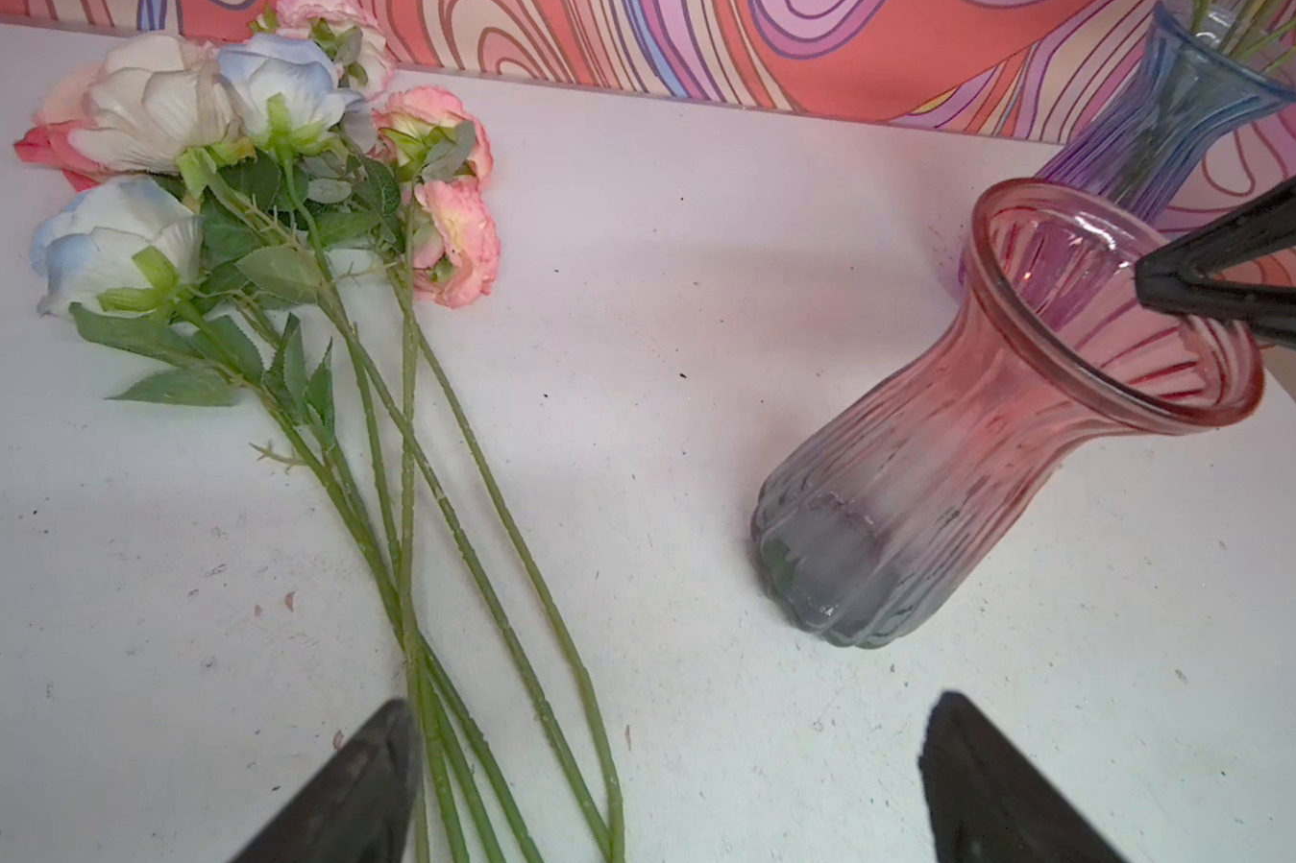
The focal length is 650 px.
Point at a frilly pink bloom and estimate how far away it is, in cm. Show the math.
Position in the image: (452, 283)
Edge pixels: (427, 242), (499, 242)
Apparent size = 499 - 427 = 72 px
True size ≈ 4.2 cm
Distance from the camera = focal length × true size / apparent size = 650 × 4.2 / 72 = 37.9 cm
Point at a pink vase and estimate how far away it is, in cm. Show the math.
Position in the image: (893, 499)
Edge pixels: (752, 537), (1133, 292)
Apparent size = √((1133 - 752)² + (537 - 292)²) = 453 px
True size ≈ 19.9 cm
Distance from the camera = focal length × true size / apparent size = 650 × 19.9 / 453 = 28.6 cm
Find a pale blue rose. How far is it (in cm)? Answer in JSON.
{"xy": [118, 248], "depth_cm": 31.5}
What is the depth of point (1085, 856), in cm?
6.6
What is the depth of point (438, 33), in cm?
55.5
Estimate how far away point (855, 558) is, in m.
0.295
